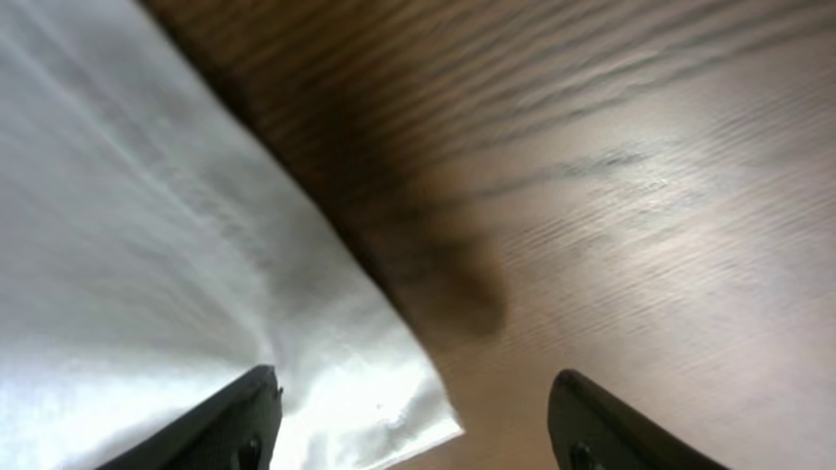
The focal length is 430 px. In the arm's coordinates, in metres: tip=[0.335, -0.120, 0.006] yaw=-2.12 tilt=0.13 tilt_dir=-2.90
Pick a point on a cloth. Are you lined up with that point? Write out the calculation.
Cloth: at (184, 278)
Where the gripper would land: (408, 343)
Gap right in the picture ~ -0.050 m
Gap up in the picture ~ 0.022 m
Picture right, in the arm's axes = (cos(yaw), sin(yaw)) = (cos(-2.12), sin(-2.12)) = (-0.522, -0.853)
Picture up, in the arm's axes = (-sin(yaw), cos(yaw)) = (0.853, -0.522)
Move = gap right * picture right + gap up * picture up = -0.050 * (-0.522, -0.853) + 0.022 * (0.853, -0.522) = (0.045, 0.031) m
Target = tip + move = (0.335, -0.120) + (0.045, 0.031) = (0.380, -0.089) m
Length of the move = sqrt(0.045**2 + 0.031**2) = 0.055 m
Lined up (within 0.02 m)? 0.055 >= 0.02, so no
